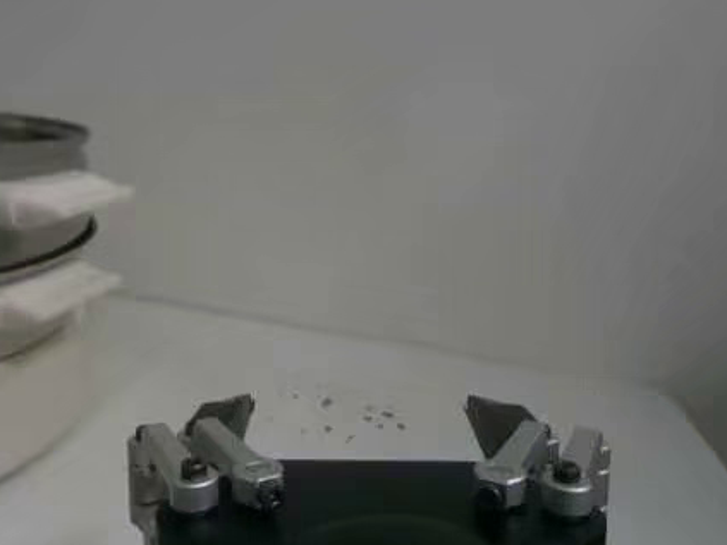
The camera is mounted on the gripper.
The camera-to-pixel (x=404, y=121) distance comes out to 0.557 m.
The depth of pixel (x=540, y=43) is 0.501 m.
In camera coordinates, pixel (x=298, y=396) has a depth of 0.463 m.
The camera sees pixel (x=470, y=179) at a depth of 0.553 m.
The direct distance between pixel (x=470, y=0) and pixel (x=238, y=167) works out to 0.293 m.
